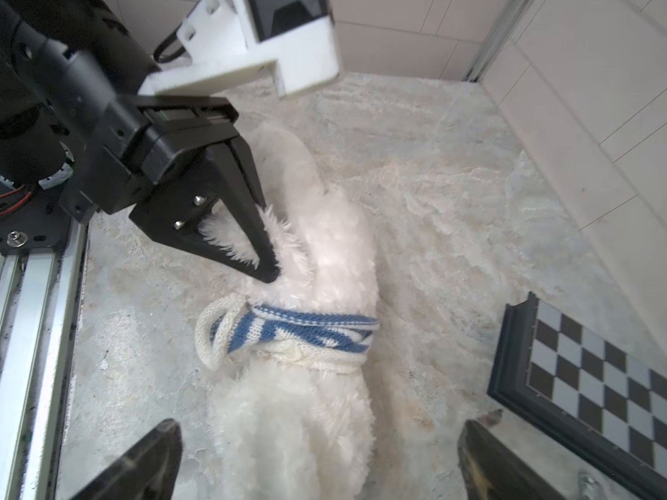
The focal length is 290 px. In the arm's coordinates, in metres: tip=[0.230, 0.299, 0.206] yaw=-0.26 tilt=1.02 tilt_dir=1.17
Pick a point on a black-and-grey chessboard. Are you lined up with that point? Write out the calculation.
Black-and-grey chessboard: at (603, 403)
Where the gripper would land if it went straight down: (263, 451)
Offset right in the picture: about 0.349 m
Offset up in the picture: about 0.036 m
Picture right, in the arm's axes = (cos(yaw), sin(yaw)) = (cos(-0.26), sin(-0.26)) = (0.966, -0.257)
Picture up, in the arm's axes = (-sin(yaw), cos(yaw)) = (0.257, 0.966)
Move = offset right * picture right + offset up * picture up = 0.349 * (0.966, -0.257) + 0.036 * (0.257, 0.966) = (0.346, -0.055) m
Goal = tip + move = (0.230, 0.299) + (0.346, -0.055) = (0.576, 0.244) m
Distance to move = sqrt(0.346^2 + (-0.055)^2) = 0.350 m
Lined up (within 0.02 m)? 0.350 >= 0.02, so no
